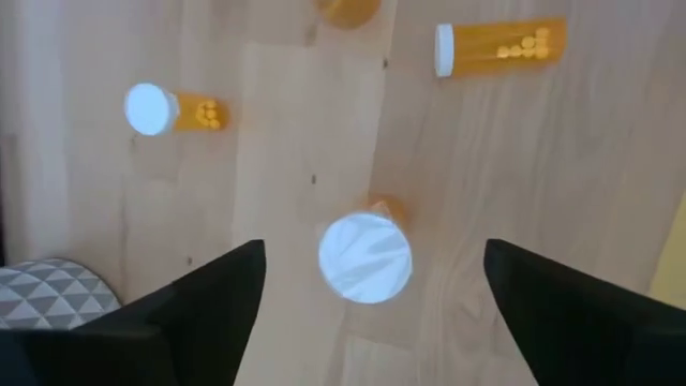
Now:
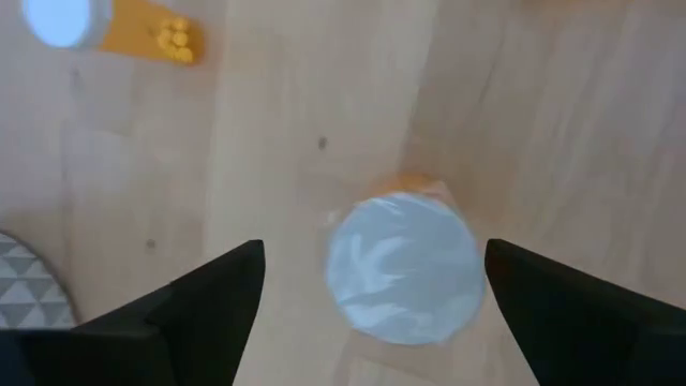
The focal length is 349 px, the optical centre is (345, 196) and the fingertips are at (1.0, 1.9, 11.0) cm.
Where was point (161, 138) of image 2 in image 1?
[197, 183]
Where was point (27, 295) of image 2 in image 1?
[97, 306]
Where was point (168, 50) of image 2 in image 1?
[203, 122]
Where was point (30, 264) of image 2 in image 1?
[96, 283]
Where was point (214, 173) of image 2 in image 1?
[236, 205]
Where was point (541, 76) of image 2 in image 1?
[455, 124]
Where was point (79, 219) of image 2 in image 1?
[133, 247]
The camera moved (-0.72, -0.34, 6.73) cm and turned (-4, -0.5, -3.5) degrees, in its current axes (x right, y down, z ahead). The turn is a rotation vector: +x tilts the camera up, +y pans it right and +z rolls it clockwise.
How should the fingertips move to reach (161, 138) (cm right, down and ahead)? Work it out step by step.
In image 1: (197, 183)
Lens distortion: small
With the camera's turn undone = (197, 183) rotated by (4, 0.5, 3.5) degrees = (202, 150)
Disparity in x = 202 - 161 = 41 px
Pixels from centre = 202 - 345 = -143 px
Depth = (focal length * move right - pixels from centre * move ahead) / disparity = (349 * (-0.72) - (-143) * 6.73) / 41 = (-251.28 - (-962.39)) / 41 = 711.11 / 41 = 17.3 cm
Right of the camera = (x - centre x) * depth / focal length = (161 - 345) * 17.3 / 349 = -9.1 cm
Down from the camera = (y - centre y) * depth / focal length = (138 - 196) * 17.3 / 349 = -2.9 cm
From the fingertips = (right, down, depth) - fingertips = (-9.1, -2.9, 17.3) - (1.0, 1.9, 11.0) = (-10.1, -4.8, 6.3) cm
Would the fingertips close on that exact spot? no
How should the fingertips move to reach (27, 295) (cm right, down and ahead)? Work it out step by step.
In image 1: (97, 306)
Lens distortion: small
With the camera's turn undone = (97, 306) rotated by (4, 0.5, 3.5) degrees = (101, 264)
Disparity in x = 101 - 27 = 74 px
Pixels from centre = 101 - 345 = -244 px
Depth = (focal length * move right - pixels from centre * move ahead) / disparity = (349 * (-0.72) - (-244) * 6.73) / 74 = (-251.28 - (-1642.12)) / 74 = 1390.84 / 74 = 18.8 cm
Right of the camera ≈ -17.4 cm
Down from the camera ≈ 5.4 cm
From the fingertips = (right, down, depth) - fingertips = (-17.4, 5.4, 18.8) - (1.0, 1.9, 11.0) = (-18.4, 3.5, 7.8) cm
Would the fingertips close on that exact spot? no
